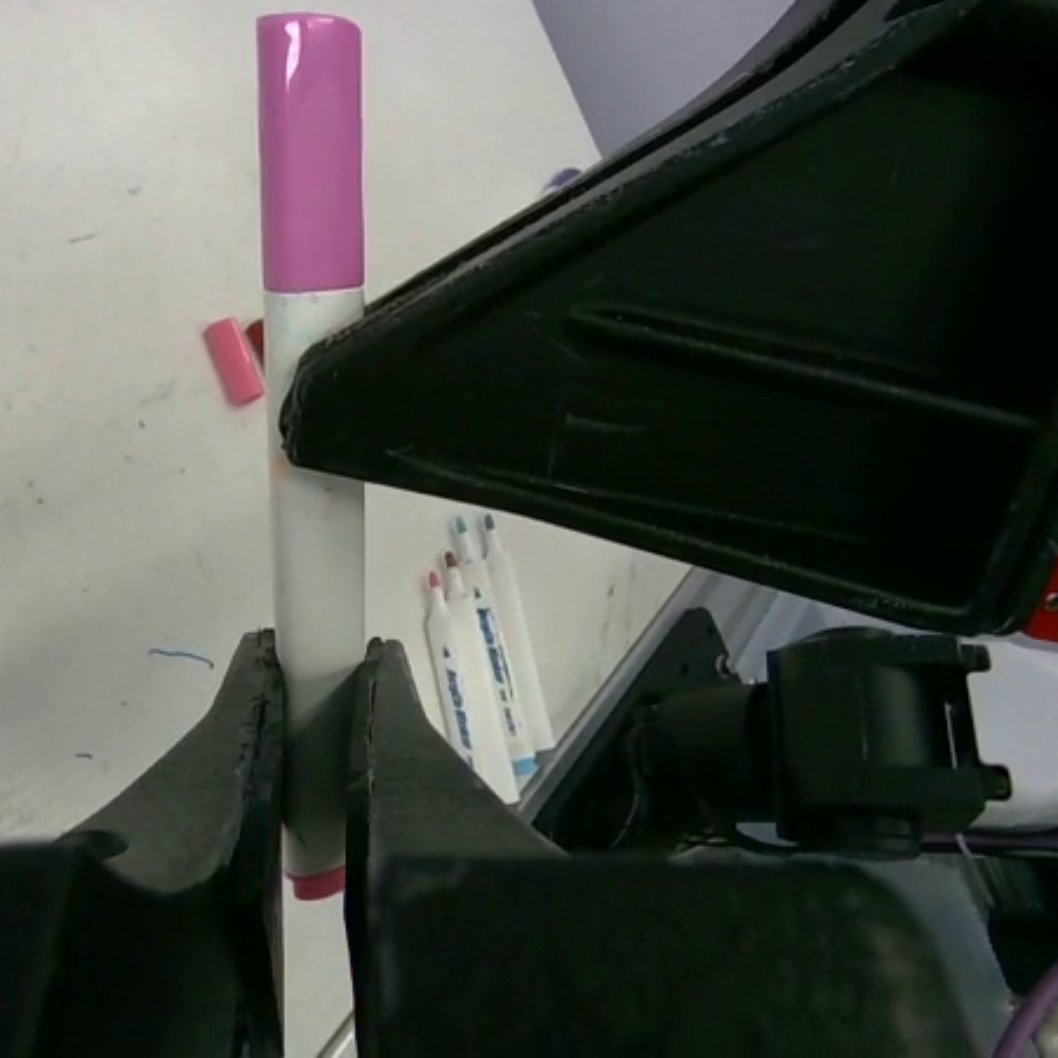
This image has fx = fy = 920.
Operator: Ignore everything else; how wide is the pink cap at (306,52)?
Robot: Roughly 1.1 cm.
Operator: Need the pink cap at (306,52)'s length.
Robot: Looks like 2.9 cm.
